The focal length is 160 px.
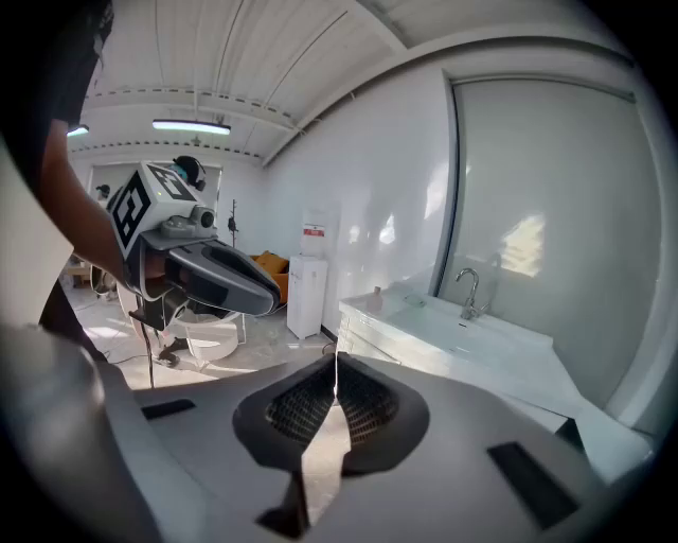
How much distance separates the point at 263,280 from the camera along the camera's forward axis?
15.8 centimetres

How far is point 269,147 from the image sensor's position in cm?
272.6

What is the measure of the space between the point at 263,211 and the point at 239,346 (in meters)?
2.948

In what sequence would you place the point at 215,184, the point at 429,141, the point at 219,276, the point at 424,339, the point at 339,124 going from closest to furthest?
the point at 219,276, the point at 424,339, the point at 429,141, the point at 339,124, the point at 215,184

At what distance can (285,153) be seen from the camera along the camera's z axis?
2.409m

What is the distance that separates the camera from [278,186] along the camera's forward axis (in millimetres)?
2589

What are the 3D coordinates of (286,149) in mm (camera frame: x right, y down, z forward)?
(-947, -2242, 2384)

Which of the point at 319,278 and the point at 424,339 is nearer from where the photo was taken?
the point at 424,339

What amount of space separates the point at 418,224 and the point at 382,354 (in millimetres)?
762

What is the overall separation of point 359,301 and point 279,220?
7.545 feet

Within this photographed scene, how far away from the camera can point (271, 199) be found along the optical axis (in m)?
2.829

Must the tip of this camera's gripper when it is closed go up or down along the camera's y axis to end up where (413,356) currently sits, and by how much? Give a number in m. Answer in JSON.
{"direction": "down", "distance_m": 0.241}

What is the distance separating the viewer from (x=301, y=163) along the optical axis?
1957mm

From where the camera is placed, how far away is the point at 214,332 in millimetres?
1141

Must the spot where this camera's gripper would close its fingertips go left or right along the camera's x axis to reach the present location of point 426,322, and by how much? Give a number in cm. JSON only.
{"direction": "right", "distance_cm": 40.6}

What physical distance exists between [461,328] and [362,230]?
930 mm

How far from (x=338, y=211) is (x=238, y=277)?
1.423 m

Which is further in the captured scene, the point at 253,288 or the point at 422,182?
the point at 422,182

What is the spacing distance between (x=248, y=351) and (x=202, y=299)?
58.42 inches

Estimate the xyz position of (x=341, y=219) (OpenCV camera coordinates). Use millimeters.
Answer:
(22, -491, 1400)

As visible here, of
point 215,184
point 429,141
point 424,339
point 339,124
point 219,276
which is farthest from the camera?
point 215,184

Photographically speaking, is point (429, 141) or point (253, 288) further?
point (429, 141)

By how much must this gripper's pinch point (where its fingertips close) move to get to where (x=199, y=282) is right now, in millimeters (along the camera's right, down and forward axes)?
(-111, -45, 4)

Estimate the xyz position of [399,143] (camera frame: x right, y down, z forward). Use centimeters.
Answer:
(43.2, -92.4, 91.7)

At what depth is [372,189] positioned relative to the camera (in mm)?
1134

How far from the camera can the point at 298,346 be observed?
1.456 meters

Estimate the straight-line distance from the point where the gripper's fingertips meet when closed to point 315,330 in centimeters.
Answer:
166.6
